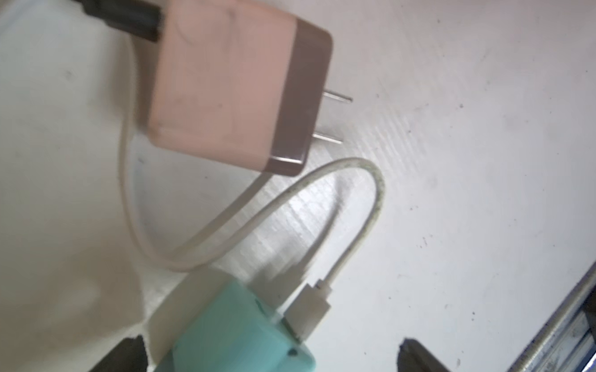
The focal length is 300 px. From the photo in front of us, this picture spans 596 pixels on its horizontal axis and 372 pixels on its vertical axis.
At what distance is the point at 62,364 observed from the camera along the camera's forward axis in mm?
94

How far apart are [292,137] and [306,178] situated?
33mm

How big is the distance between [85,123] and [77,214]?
0.027 m

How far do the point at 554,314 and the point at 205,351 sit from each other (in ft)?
0.838

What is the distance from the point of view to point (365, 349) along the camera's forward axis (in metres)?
0.154

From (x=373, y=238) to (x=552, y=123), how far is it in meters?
0.125

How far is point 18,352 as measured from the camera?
8.7 cm

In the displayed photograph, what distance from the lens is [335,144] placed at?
12.2 centimetres

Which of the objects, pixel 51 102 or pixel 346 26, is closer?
pixel 51 102

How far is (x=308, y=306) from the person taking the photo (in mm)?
125

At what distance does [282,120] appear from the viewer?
0.281ft

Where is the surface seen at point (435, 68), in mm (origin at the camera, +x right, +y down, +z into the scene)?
(59, -48, 136)

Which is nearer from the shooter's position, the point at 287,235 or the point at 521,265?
the point at 287,235

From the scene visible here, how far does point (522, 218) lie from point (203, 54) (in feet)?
0.649

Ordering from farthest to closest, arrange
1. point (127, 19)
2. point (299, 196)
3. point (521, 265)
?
point (521, 265) > point (299, 196) > point (127, 19)

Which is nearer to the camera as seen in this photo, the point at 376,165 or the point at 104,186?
the point at 104,186

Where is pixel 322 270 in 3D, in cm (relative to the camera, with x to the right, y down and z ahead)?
(1.0, 3.5, 13.3)

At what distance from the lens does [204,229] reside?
0.106 metres

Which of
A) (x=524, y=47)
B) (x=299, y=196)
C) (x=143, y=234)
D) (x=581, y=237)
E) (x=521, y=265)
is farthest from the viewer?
(x=581, y=237)

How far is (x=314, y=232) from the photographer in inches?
4.99

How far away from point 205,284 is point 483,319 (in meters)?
0.173

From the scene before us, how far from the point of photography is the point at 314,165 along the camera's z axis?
120 millimetres

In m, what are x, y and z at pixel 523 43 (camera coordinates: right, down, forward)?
(0.109, -0.065, 0.156)
